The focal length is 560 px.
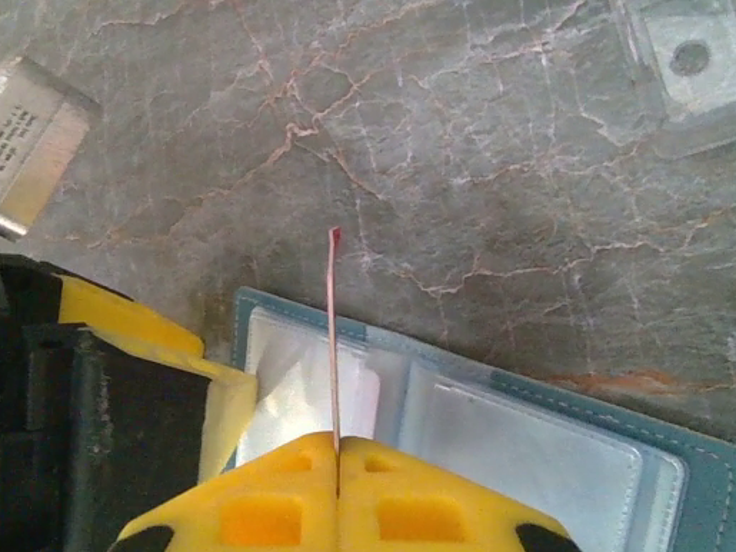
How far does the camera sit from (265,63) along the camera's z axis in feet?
0.64

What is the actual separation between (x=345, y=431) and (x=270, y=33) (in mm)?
137

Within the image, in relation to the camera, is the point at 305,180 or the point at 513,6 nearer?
the point at 513,6

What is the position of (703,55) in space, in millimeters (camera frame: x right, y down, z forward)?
(71, -47, 119)

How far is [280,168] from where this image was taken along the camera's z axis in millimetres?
194

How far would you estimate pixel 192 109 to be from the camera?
0.723 feet

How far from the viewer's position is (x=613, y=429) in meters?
0.14

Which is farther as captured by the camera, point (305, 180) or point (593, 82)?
point (305, 180)

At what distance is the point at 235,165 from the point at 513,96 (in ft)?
0.36

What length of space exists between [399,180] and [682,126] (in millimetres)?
74

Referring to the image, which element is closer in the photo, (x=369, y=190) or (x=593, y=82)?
(x=593, y=82)

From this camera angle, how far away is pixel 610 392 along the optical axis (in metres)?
0.14

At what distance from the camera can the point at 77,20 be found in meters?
0.27

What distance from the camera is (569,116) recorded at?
0.447 ft

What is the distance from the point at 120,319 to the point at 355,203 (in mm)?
99

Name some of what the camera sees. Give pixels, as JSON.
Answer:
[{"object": "red credit card", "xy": [333, 329]}]

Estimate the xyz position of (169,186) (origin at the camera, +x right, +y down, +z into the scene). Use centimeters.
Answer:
(-8.5, -3.8, 23.4)

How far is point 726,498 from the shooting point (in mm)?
123
